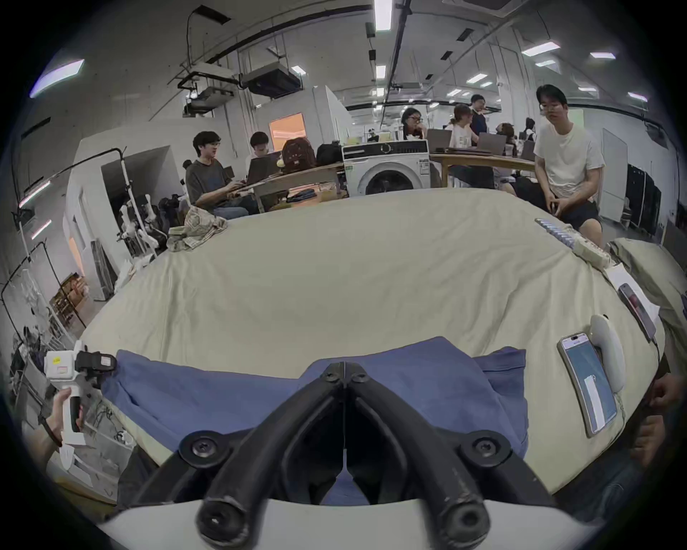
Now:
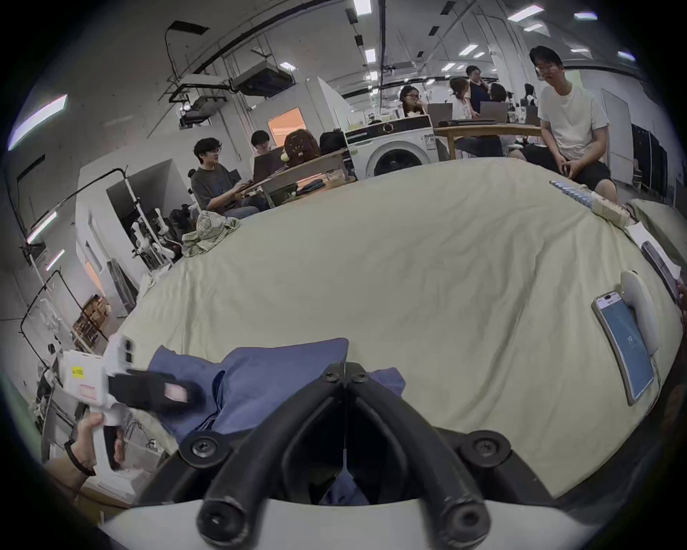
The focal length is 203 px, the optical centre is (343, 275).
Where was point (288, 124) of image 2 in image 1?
[289, 128]
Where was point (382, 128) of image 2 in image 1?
[380, 147]
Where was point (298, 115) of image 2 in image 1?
[300, 121]
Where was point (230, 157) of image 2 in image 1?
[227, 153]
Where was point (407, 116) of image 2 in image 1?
[406, 139]
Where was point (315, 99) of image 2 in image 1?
[319, 107]
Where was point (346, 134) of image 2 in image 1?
[343, 149]
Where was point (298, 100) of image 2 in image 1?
[303, 106]
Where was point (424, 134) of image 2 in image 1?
[420, 158]
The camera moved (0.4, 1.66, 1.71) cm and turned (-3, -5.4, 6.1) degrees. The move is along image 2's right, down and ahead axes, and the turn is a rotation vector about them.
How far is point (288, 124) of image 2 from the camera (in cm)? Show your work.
In image 1: (289, 128)
Lens distortion: too large to triangulate
Depth by eye ≈ 482.6 cm
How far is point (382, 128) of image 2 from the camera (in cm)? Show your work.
In image 1: (380, 147)
Lens distortion: too large to triangulate
Depth by eye ≈ 106.7 cm
